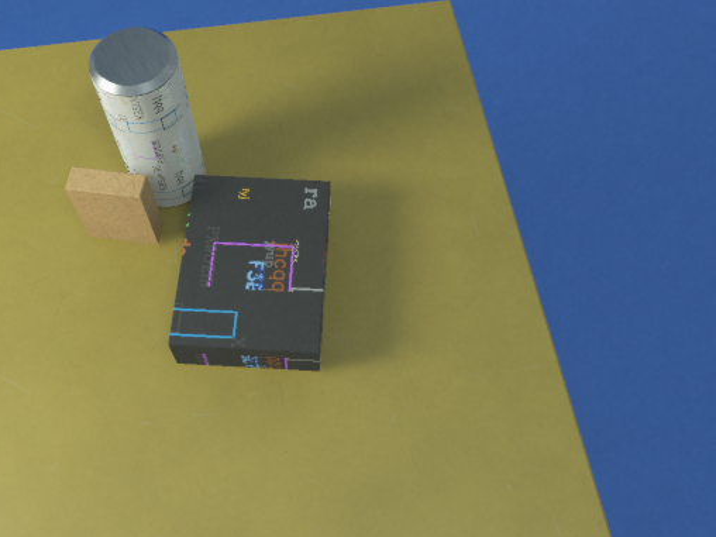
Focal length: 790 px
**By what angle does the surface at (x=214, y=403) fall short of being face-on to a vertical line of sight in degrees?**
0

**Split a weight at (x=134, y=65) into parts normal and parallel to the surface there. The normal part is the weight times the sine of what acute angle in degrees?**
90

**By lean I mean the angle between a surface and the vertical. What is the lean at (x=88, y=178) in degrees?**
90

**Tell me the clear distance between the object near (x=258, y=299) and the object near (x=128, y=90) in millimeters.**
4

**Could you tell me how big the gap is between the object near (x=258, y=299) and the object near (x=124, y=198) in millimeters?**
24

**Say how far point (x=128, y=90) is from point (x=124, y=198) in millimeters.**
78

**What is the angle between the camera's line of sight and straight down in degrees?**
27

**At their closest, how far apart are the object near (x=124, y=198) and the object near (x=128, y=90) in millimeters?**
11

